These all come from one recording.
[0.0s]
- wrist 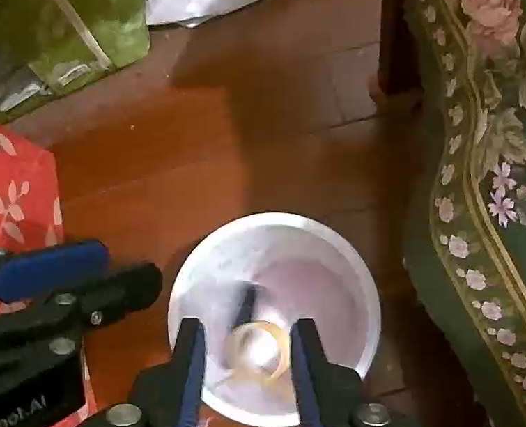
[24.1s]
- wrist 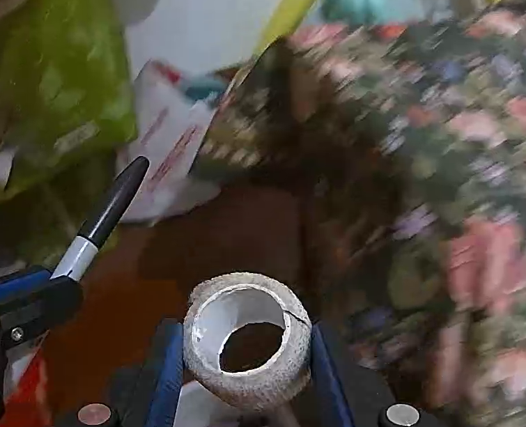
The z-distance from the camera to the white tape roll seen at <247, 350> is 722 millimeters.
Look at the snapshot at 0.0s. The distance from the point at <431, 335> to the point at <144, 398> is 495 millimeters.
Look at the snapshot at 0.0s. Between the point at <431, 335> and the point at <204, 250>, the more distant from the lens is the point at <431, 335>.
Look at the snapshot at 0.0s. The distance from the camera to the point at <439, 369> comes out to 487 millimeters.
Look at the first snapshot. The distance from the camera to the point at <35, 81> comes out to 661 millimeters.
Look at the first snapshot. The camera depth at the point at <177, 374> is 92 millimeters.
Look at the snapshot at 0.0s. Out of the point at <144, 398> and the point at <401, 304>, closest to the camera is the point at <144, 398>.
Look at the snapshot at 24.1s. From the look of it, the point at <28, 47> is 413 millimeters from the camera.
